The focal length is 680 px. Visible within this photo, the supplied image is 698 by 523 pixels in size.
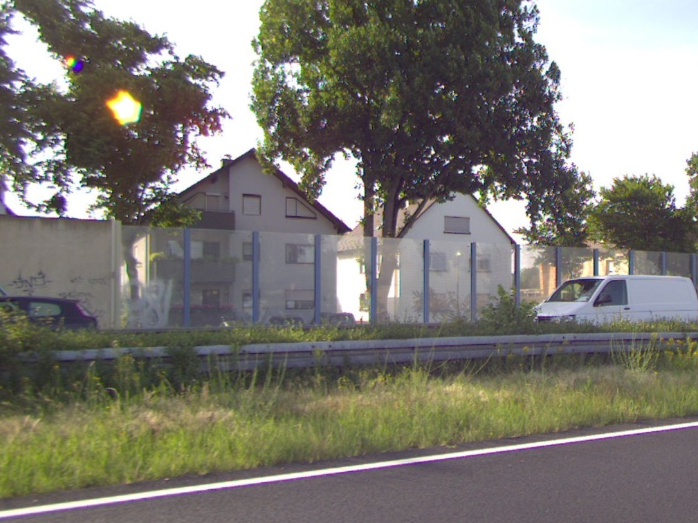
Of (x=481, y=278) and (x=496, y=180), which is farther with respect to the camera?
(x=481, y=278)

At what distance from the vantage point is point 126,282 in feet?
68.9

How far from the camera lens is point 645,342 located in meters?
10.7

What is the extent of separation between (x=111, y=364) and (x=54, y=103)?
15217 mm

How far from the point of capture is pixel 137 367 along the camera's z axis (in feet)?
26.0

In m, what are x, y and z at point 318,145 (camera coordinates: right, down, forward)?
(-1.07, -4.38, 27.58)

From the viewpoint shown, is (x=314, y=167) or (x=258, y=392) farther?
(x=314, y=167)

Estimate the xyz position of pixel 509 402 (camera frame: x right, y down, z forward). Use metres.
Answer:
(1.76, 1.49, 7.26)

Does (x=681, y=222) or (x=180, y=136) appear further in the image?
(x=681, y=222)

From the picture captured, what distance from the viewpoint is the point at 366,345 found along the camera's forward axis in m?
9.05

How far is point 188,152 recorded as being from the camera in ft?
84.7

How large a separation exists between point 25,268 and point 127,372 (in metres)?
12.7

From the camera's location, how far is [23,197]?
26020 mm

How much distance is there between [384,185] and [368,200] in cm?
126

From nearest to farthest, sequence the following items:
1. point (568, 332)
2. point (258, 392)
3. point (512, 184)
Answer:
point (258, 392) → point (568, 332) → point (512, 184)

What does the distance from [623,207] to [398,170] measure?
46.5 feet

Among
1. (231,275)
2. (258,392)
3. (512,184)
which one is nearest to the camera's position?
(258,392)

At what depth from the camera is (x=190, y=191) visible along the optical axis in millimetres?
42357

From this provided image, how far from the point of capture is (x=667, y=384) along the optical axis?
8.09 m

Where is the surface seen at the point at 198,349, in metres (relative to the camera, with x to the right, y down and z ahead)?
(-1.68, 0.99, 8.27)

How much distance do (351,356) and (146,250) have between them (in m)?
32.9

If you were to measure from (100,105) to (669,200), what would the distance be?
79.4ft

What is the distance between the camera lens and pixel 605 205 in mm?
34739
